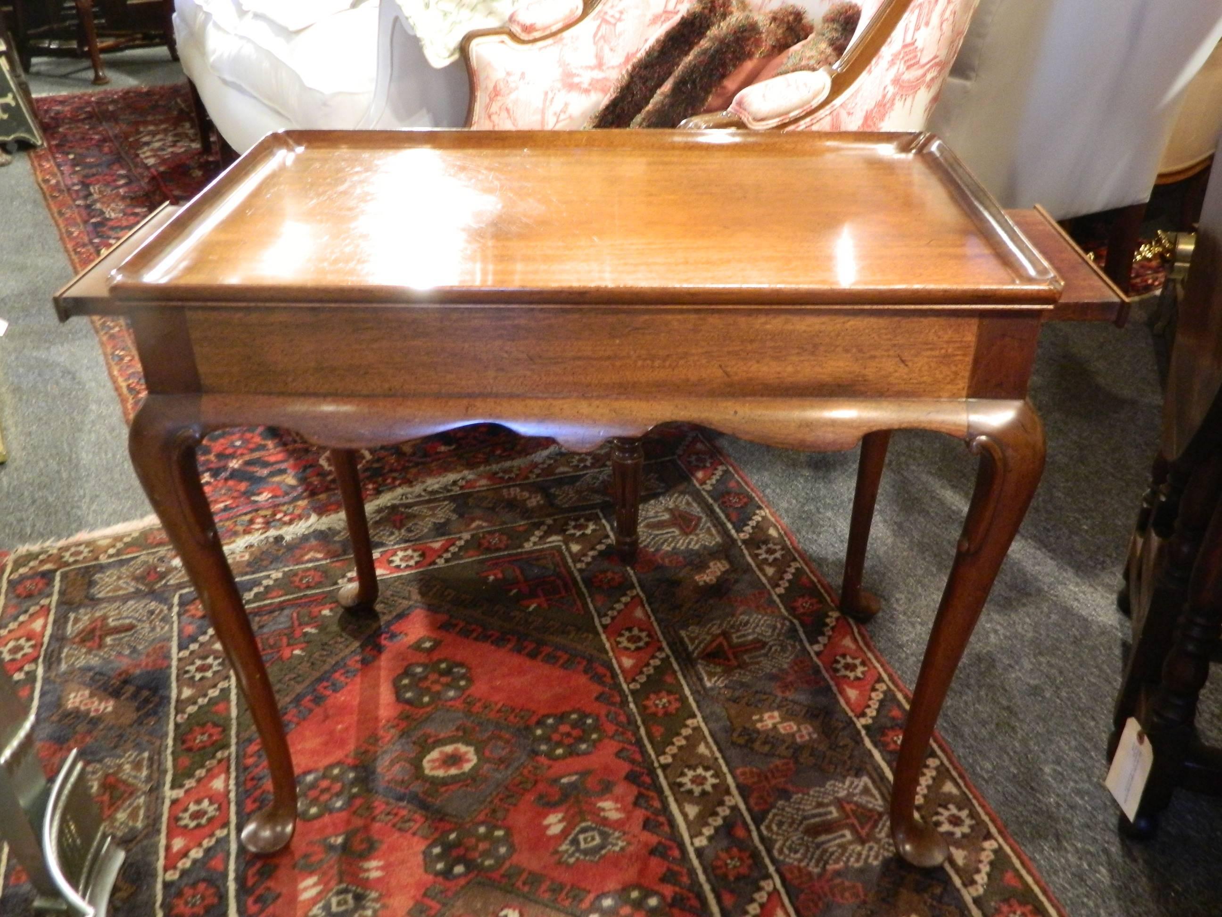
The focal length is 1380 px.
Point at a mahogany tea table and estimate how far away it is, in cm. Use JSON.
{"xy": [591, 337], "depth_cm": 106.7}
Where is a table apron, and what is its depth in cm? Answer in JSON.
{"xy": [584, 349], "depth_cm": 107.2}
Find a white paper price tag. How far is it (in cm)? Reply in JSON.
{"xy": [1130, 768], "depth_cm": 138.1}
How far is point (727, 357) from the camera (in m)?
1.073
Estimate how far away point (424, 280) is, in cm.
105.1
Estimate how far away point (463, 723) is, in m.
1.535
